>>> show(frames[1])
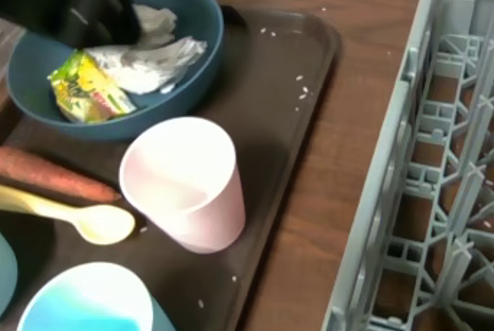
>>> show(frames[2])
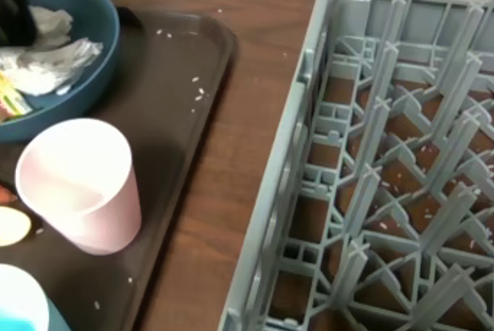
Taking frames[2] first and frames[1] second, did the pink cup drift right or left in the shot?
right
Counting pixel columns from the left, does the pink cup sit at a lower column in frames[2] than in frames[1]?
yes
